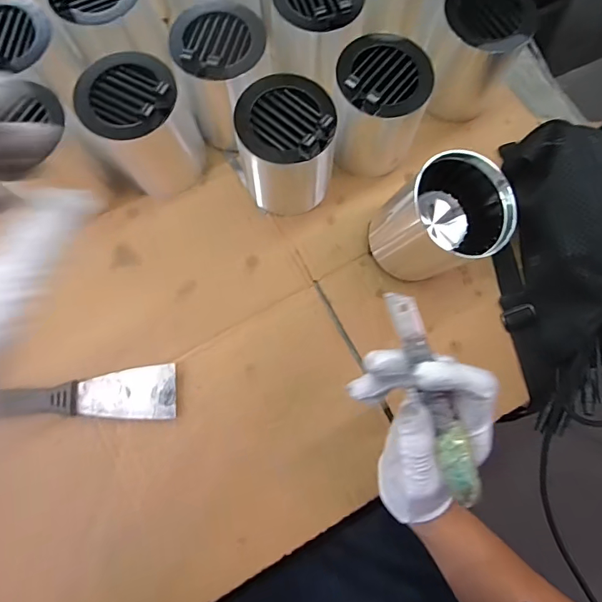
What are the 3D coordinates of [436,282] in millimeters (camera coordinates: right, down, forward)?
(139, -20, 440)

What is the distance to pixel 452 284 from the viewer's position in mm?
440

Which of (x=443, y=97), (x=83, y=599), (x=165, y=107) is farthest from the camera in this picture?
(x=443, y=97)

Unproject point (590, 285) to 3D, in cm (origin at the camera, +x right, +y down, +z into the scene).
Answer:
(25.6, -1.5, 37.5)

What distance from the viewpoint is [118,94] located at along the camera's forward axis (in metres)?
0.374

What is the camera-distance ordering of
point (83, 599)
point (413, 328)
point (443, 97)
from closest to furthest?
point (413, 328)
point (83, 599)
point (443, 97)

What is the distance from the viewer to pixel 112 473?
1.382 ft

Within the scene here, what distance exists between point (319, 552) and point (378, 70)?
49.7 cm

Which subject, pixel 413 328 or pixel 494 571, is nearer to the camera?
pixel 413 328

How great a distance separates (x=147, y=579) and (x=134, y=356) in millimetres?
194

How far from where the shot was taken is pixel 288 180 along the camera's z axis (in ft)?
1.352

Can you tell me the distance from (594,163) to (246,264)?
0.335 metres

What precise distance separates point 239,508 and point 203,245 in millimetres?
253

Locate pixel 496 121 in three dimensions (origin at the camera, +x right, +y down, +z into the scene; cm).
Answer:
(22.6, -20.7, 48.0)

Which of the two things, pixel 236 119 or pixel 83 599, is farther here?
pixel 83 599

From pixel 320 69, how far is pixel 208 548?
1.532ft

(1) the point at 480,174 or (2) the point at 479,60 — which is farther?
(2) the point at 479,60

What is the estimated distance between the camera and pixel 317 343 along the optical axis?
0.435 meters

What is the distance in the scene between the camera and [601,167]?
36.5 centimetres

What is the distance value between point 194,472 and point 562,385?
355 mm

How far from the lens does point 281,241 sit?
1.494ft

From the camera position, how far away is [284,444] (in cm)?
42.0

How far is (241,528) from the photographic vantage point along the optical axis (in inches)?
15.97
